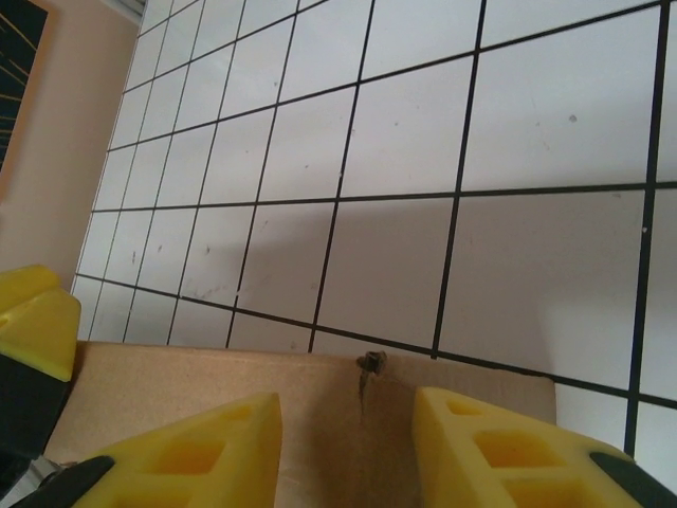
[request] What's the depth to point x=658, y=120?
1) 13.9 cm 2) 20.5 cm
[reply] 2
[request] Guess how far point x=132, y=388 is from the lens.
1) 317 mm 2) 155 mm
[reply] 2
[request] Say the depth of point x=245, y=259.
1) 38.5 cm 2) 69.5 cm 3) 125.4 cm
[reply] 1
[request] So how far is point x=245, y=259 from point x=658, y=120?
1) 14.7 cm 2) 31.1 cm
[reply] 2
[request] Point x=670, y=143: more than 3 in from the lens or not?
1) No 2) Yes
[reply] 2
